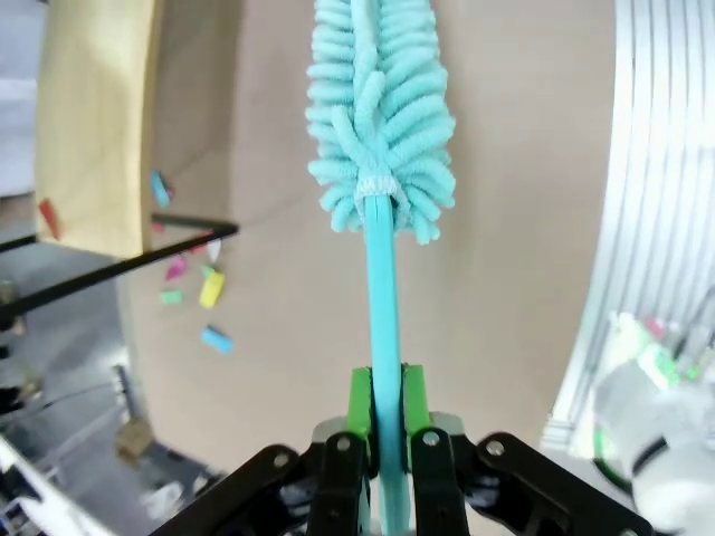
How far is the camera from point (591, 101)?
32.8 cm

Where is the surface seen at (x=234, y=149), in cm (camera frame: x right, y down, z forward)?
(-15.0, -14.7, 44.1)

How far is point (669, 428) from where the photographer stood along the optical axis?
0.354 meters

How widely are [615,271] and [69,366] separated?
2846 millimetres

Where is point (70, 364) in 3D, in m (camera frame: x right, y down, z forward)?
(-1.888, 0.578, 2.100)

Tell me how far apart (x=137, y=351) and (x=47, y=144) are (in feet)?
1.215

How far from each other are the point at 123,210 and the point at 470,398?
0.411 m

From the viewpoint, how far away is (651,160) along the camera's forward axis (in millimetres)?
438

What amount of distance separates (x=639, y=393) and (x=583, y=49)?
42.8cm

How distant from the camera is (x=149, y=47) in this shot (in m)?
0.267

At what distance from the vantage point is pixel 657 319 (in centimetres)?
48.3

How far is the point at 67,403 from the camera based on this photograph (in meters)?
2.240

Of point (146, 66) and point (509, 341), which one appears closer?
point (146, 66)

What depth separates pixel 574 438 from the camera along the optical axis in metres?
0.554

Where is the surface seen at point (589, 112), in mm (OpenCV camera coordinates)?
(221, -159, 332)

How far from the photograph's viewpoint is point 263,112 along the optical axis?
421mm

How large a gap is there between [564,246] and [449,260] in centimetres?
12.0

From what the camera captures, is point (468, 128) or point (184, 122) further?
point (184, 122)

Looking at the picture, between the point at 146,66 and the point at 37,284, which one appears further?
the point at 37,284

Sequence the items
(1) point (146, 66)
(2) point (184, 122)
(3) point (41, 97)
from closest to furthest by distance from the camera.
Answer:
(1) point (146, 66), (3) point (41, 97), (2) point (184, 122)

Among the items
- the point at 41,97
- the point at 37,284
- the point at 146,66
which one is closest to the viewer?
the point at 146,66

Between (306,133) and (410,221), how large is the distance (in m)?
0.303

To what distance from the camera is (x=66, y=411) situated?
228.3cm
